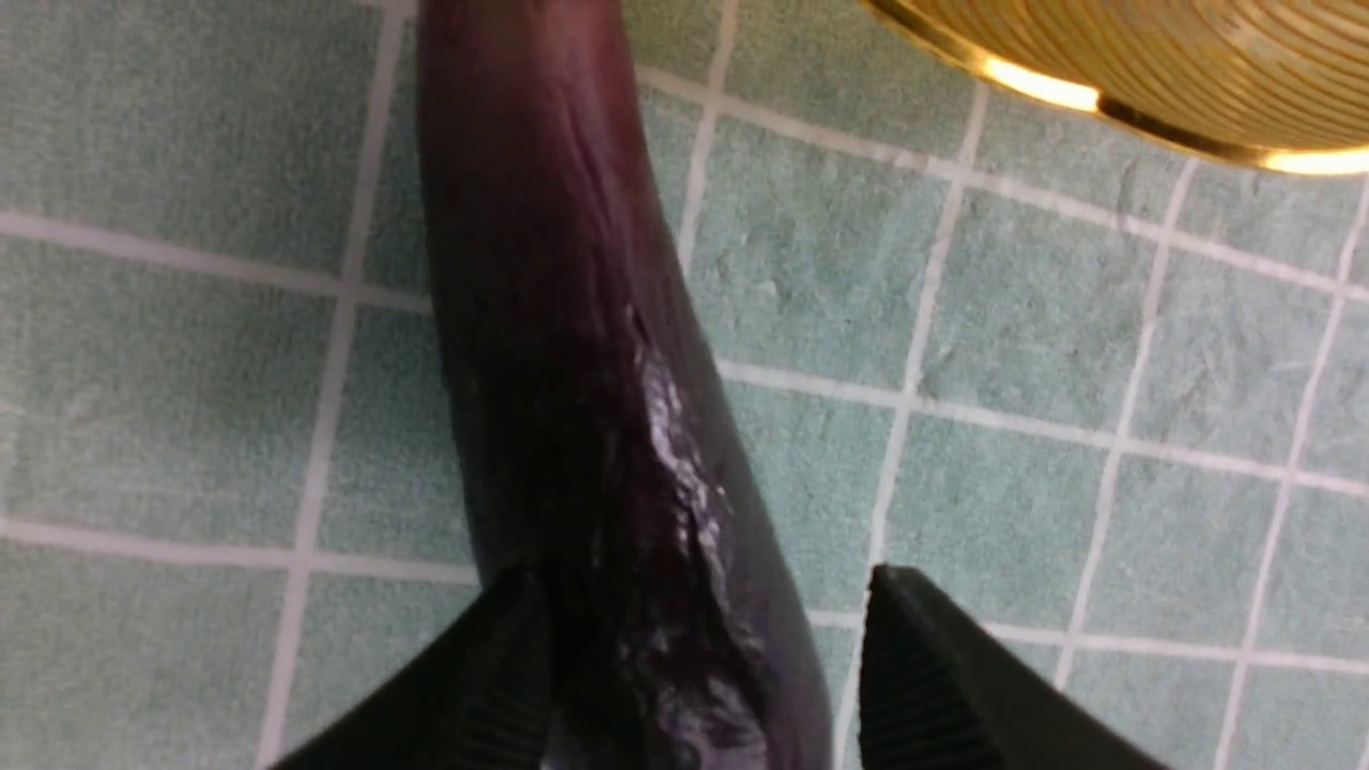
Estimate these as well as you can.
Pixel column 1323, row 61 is 1 inch above the work surface.
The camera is 6 inches above the work surface.
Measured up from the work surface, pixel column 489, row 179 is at 1 inch.
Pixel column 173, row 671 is 0 inches above the work surface.
